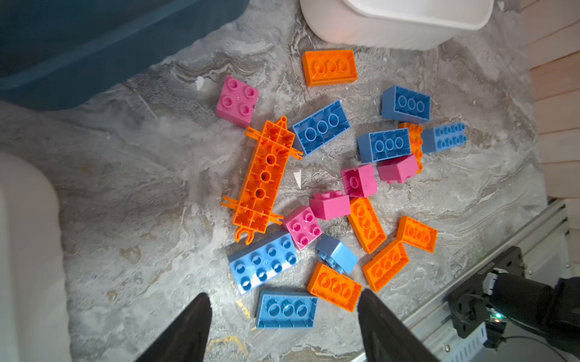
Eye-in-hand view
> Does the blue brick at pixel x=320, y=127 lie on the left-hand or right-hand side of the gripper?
The blue brick at pixel x=320, y=127? right.
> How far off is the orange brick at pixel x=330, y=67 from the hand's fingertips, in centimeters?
Estimated at 23.3 centimeters.
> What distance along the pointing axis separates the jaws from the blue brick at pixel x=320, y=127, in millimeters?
The blue brick at pixel x=320, y=127: 164 millimeters.
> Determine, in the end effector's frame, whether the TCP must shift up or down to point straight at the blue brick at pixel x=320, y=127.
For pointing at the blue brick at pixel x=320, y=127, the required vertical shift in the gripper frame is up.
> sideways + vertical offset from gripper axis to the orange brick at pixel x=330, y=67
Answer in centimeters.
Shift 5.7 centimeters to the right and 9.8 centimeters up.
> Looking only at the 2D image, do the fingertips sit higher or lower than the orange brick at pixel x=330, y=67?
The fingertips are lower in the 2D image.
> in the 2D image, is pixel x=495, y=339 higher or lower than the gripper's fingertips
Pixel x=495, y=339 is lower in the 2D image.
